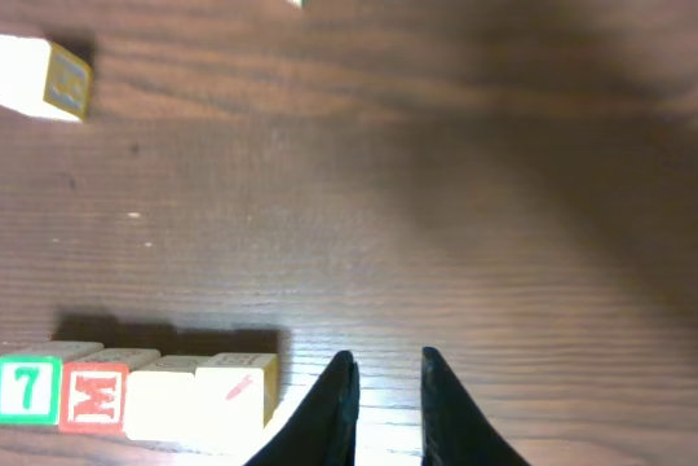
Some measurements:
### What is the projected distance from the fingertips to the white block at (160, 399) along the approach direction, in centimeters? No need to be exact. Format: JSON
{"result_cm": 7}

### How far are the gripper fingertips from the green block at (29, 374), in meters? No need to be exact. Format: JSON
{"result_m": 0.18}

